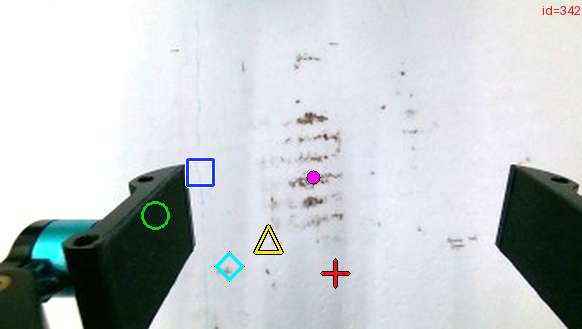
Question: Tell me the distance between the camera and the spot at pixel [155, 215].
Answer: About 8 cm.

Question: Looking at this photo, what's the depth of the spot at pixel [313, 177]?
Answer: Maybe 20 cm.

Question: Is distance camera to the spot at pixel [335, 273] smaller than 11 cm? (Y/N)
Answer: N.

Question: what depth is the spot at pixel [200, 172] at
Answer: Its depth is about 21 cm.

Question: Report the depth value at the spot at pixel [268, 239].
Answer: Somewhere near 20 cm.

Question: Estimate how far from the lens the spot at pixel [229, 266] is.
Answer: Close to 20 cm.

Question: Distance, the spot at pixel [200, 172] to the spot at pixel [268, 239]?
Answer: About 5 cm, straight-line.

